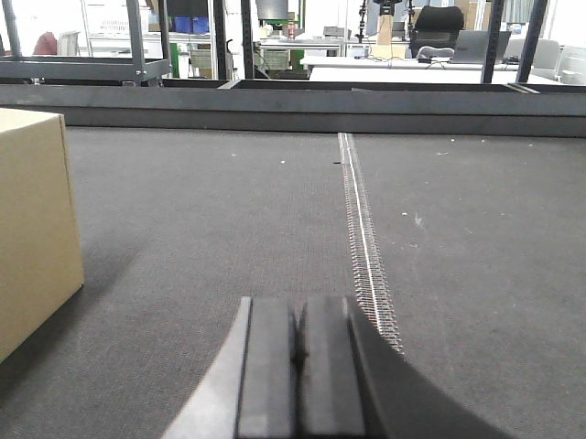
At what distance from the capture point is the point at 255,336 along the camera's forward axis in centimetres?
9.5

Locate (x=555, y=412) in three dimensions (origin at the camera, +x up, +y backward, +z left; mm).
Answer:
(-128, -282, -163)

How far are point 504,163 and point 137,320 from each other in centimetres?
64.7

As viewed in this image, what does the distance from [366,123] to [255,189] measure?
16.31 inches

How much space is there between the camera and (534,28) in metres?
1.908

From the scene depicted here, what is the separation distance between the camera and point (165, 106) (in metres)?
0.981

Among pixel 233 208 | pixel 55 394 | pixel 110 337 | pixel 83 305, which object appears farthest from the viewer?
pixel 233 208

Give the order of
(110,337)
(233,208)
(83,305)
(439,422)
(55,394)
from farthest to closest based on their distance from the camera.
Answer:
(233,208)
(83,305)
(110,337)
(55,394)
(439,422)

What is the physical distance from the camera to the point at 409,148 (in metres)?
0.855

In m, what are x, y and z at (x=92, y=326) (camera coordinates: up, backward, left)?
(-0.093, -0.348, 0.152)

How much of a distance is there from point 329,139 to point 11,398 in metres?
0.727

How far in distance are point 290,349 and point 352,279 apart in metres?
0.339

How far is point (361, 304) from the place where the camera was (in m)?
0.389

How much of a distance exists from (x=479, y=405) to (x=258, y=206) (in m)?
0.360

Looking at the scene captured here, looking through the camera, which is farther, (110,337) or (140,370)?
(110,337)

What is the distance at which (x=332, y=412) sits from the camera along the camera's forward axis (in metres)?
0.076

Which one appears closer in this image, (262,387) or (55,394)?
(262,387)

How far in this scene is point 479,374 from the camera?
0.312m

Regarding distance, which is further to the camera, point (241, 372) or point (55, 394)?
point (55, 394)

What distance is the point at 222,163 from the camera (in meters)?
0.756

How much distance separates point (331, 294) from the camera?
0.398 metres

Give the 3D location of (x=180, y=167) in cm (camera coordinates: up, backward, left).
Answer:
(5.9, -72.6, 17.8)

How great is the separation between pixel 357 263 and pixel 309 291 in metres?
0.071
